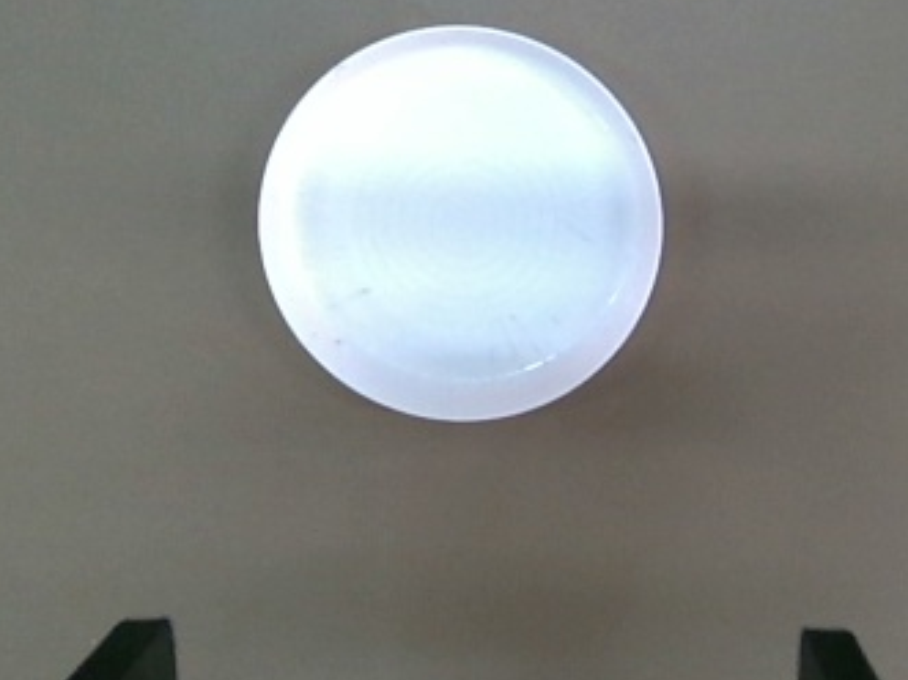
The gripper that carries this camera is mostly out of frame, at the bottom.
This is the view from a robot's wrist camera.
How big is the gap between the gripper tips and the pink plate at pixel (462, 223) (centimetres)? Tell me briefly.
About 35.3cm straight-line.
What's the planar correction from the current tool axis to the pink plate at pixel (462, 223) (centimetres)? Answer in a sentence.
Move 3.5cm to the left and 4.1cm up.
